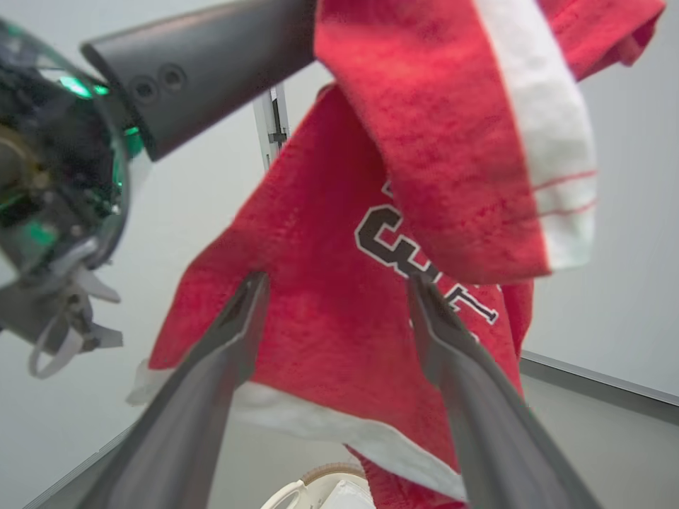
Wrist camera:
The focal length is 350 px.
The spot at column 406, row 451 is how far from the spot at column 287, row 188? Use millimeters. Around 117 mm.
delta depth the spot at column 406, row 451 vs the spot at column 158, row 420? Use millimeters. Around 83 mm.
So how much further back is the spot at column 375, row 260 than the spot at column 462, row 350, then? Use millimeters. Around 35 mm.
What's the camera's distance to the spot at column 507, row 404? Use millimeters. Around 67 mm.
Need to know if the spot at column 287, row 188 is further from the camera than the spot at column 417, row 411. No.
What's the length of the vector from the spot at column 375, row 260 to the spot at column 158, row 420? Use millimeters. Around 77 mm.
